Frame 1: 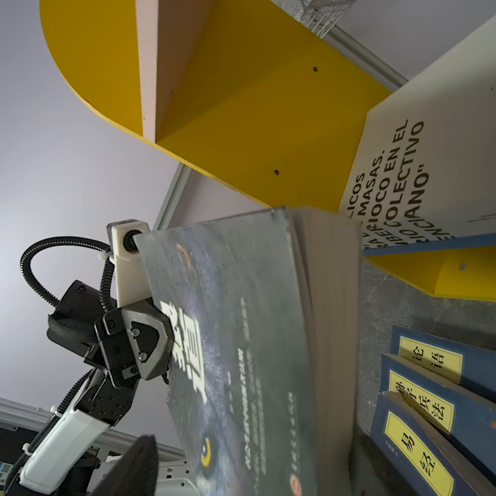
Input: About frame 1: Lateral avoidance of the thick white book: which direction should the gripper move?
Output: left
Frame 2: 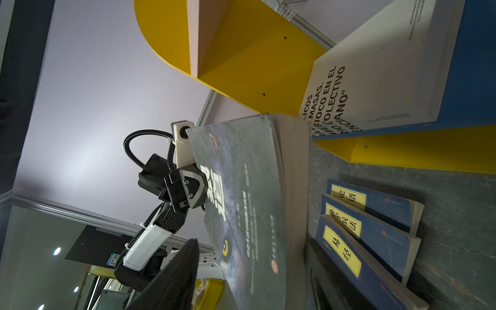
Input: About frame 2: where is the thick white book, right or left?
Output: right
